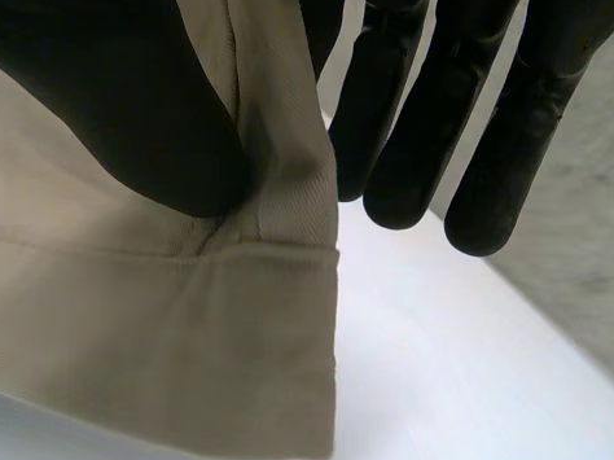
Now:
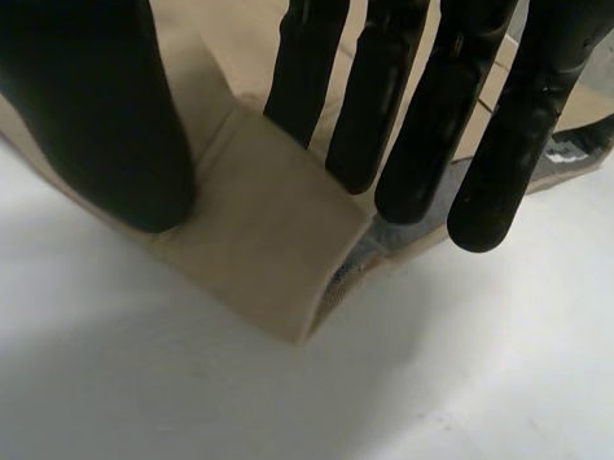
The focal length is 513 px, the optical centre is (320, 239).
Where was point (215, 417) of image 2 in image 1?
out of view
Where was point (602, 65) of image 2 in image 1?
[513, 247]
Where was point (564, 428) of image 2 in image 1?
out of view
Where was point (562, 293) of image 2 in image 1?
out of view
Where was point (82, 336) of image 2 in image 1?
out of view
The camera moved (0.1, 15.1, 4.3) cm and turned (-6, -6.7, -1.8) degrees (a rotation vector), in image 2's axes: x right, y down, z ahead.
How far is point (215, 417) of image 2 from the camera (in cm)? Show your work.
In image 1: out of view, so can't triangulate
Depth: about 10.0 cm
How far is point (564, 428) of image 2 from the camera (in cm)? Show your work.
In image 1: out of view, so can't triangulate
Depth: about 14.5 cm
